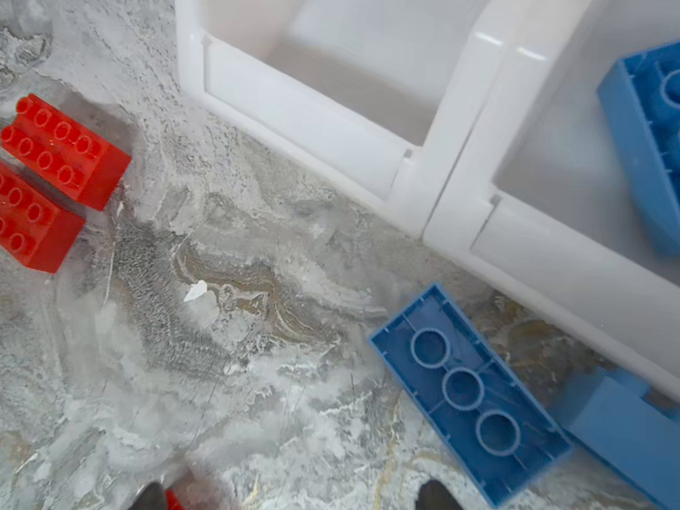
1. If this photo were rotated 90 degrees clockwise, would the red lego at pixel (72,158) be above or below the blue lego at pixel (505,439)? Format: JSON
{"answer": "above"}
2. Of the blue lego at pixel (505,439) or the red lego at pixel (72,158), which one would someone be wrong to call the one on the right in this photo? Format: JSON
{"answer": "the red lego"}
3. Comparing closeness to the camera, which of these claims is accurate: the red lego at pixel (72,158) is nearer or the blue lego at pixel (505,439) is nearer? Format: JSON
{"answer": "the blue lego is nearer"}
